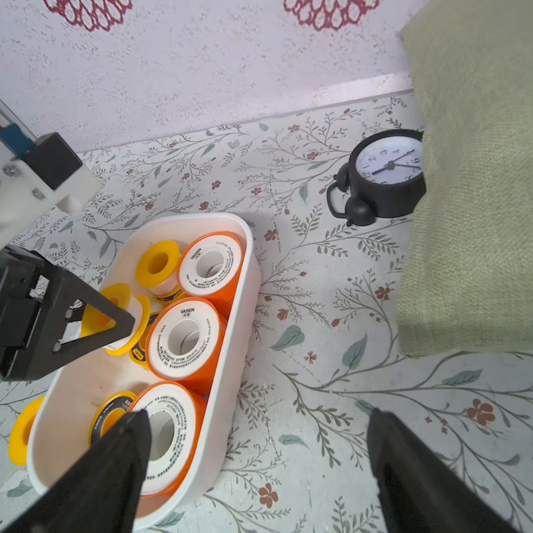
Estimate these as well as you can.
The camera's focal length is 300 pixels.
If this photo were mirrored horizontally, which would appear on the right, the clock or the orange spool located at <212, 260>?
the orange spool
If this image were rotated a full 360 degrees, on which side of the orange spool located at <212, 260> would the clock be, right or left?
right
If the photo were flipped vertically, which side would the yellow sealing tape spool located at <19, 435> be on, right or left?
left
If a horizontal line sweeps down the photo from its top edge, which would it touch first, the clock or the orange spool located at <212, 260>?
the clock
